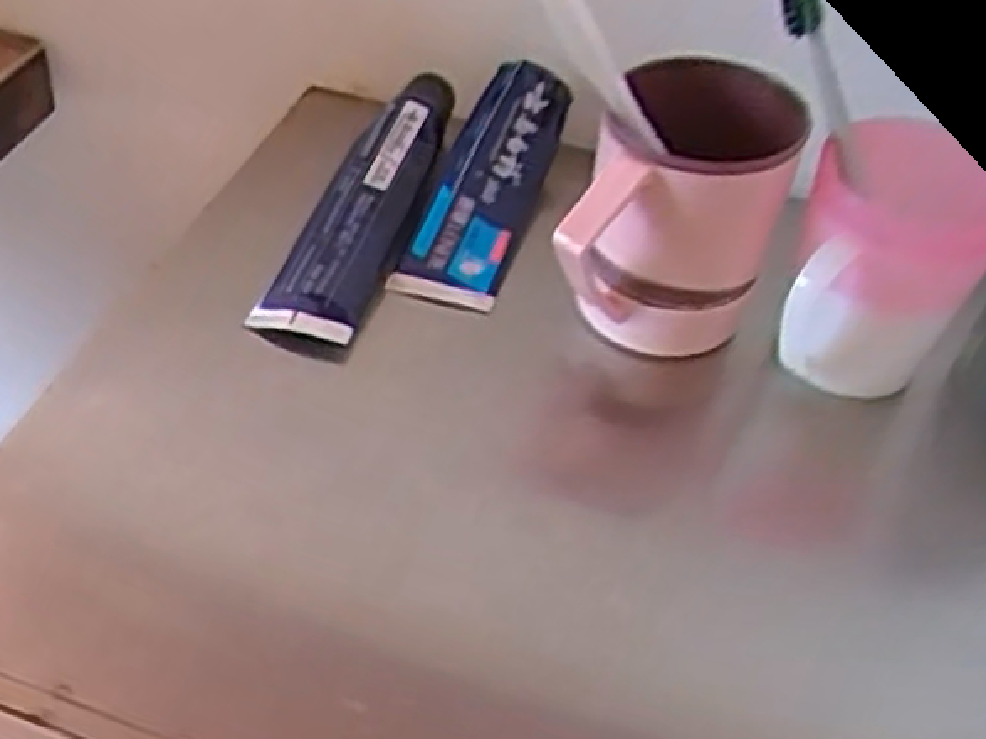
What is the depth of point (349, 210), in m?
0.55
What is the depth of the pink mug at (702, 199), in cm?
48.5
